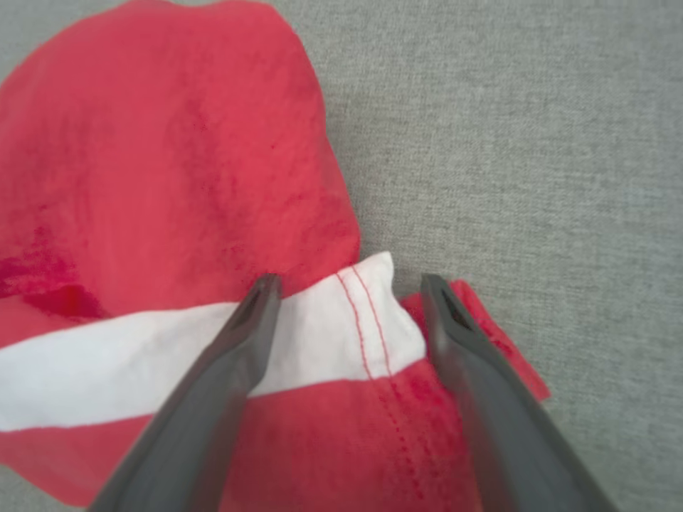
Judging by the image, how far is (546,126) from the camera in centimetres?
12.0

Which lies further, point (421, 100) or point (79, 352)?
point (421, 100)

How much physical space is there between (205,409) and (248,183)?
2.31 inches

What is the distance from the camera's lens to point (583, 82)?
0.399 ft

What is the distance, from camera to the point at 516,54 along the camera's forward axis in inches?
5.11

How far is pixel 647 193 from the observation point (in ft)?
0.356

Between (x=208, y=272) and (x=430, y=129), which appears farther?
(x=430, y=129)

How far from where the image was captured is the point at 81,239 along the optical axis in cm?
10.4

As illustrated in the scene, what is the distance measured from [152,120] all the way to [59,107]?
2.8cm

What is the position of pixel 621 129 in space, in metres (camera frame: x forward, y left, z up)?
(0.115, -0.093, 0.042)

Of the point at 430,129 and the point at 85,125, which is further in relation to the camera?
the point at 430,129

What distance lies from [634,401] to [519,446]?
0.210 ft

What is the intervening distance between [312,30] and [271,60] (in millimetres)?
80

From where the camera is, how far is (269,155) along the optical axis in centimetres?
9.6

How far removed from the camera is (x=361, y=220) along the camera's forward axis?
126 mm

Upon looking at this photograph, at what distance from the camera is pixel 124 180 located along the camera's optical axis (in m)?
0.094

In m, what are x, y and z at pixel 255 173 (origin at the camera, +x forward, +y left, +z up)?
(0.097, 0.024, 0.023)

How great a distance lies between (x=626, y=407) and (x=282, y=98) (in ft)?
0.421

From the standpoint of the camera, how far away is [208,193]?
96 mm

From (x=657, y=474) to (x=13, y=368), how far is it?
178 millimetres

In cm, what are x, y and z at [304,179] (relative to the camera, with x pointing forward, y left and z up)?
(9.7, 1.0, 2.1)
